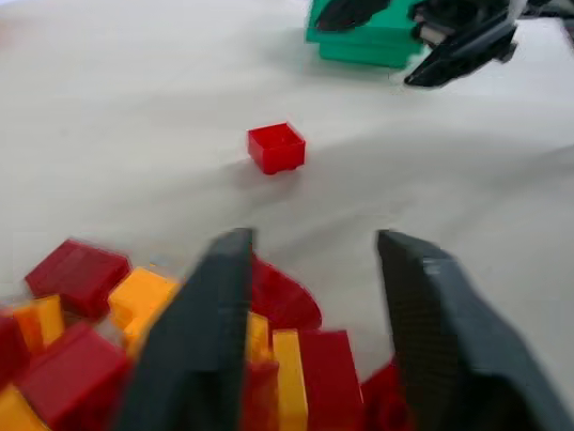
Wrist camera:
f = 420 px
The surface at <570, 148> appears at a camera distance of 33.7cm.
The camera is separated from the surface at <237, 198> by 26.8cm.
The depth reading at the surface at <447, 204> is 26.8cm.
